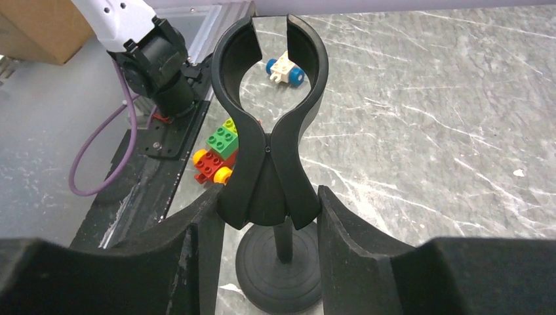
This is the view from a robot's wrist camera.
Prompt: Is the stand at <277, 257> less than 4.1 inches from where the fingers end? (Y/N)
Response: N

